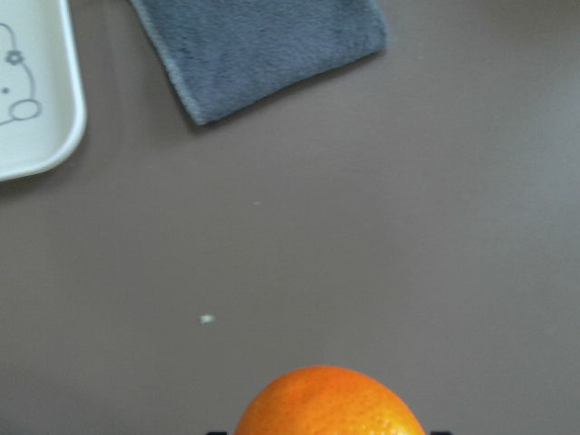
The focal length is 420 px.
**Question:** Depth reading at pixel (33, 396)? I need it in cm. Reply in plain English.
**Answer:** Looks like 23.1 cm.

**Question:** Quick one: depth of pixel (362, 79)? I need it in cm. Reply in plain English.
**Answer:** It's 24.4 cm away.

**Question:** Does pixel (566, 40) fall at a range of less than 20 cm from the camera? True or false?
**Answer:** false

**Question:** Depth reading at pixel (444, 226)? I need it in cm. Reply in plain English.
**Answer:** Looks like 23.4 cm.

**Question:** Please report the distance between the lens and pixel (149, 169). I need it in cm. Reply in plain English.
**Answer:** Looks like 24.3 cm.

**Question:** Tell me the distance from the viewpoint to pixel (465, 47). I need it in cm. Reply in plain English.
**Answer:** Approximately 24.4 cm.

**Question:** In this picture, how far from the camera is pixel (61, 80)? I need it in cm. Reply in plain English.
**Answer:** It's 24.9 cm away.

